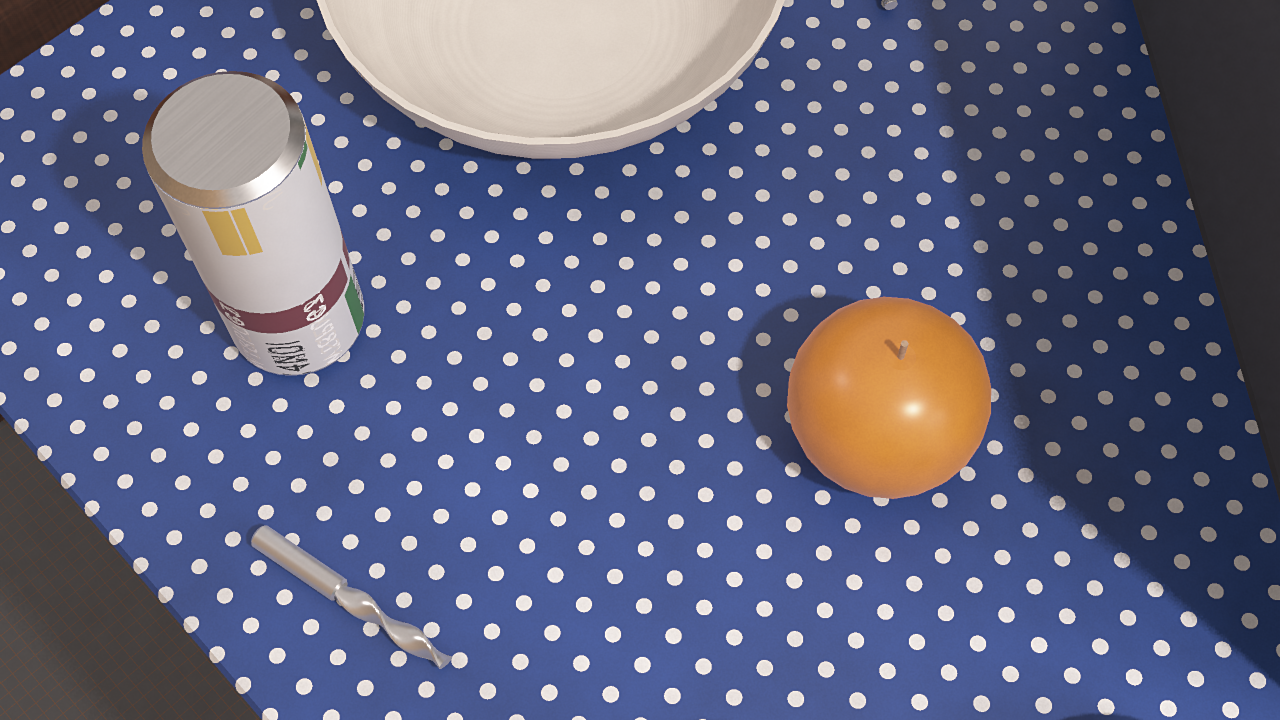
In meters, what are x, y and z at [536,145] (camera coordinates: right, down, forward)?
(-0.039, -0.081, 0.635)

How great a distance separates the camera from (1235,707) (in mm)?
596

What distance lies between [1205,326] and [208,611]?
398mm

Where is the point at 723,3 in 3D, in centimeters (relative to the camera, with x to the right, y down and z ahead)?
(3.5, -15.1, 71.1)

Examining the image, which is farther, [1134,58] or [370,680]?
[1134,58]

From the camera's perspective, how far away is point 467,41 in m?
0.720

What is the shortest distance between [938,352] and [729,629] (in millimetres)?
126

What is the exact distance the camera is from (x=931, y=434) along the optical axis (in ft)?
1.903

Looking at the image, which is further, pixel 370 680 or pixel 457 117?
pixel 457 117

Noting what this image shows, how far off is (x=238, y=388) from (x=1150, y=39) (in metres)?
0.403

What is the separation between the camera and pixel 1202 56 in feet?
2.052

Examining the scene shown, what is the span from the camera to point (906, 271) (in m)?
0.674

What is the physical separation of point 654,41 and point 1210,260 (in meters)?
0.246

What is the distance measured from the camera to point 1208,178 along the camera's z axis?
0.651 m

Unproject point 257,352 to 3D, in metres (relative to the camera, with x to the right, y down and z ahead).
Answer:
(-0.145, -0.003, 0.637)

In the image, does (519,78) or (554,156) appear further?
(519,78)

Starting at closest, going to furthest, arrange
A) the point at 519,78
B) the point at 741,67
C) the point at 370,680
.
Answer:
the point at 370,680, the point at 741,67, the point at 519,78

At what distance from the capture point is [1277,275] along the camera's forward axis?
0.576 m

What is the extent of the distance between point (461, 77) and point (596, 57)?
5.8 cm

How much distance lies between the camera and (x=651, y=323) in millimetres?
665

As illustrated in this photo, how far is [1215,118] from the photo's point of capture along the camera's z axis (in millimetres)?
623

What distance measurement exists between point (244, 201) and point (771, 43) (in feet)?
0.898

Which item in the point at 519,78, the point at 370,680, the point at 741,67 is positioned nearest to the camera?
the point at 370,680
